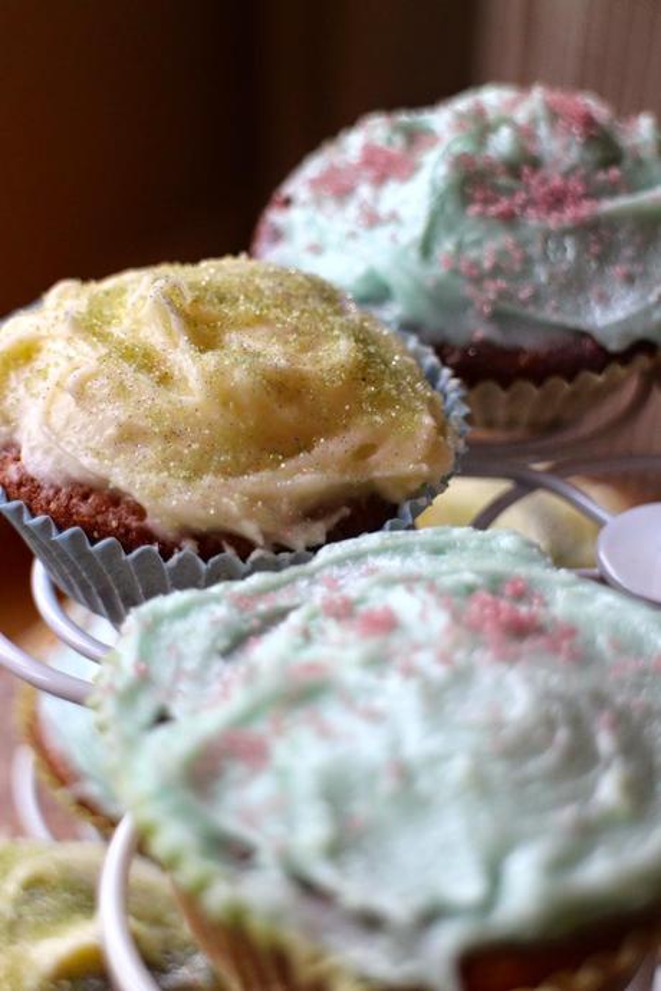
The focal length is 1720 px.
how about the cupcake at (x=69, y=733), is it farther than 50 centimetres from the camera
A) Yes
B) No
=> B)
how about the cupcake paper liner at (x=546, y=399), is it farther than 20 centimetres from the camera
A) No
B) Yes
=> B)
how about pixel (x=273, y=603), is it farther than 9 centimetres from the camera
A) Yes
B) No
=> A)
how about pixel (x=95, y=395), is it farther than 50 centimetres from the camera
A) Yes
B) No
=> B)
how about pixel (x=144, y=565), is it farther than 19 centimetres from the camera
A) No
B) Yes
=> B)
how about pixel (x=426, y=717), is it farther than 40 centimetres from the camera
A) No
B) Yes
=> A)
